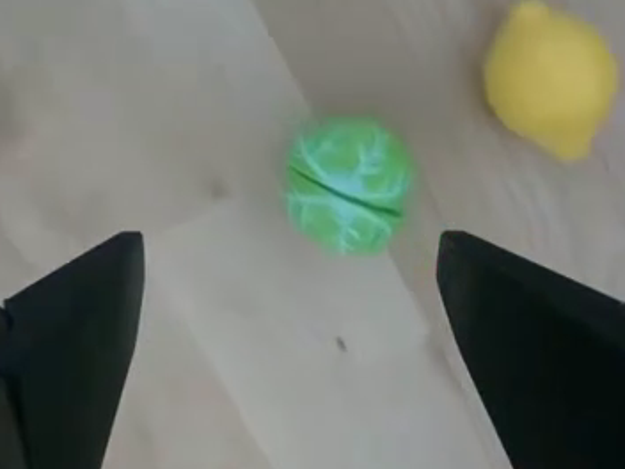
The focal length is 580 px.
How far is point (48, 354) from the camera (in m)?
0.066
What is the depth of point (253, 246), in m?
0.247
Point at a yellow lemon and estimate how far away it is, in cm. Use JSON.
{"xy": [549, 64], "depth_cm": 19.7}
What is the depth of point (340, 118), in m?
0.238
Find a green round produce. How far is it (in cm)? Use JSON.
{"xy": [348, 162], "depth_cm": 20.4}
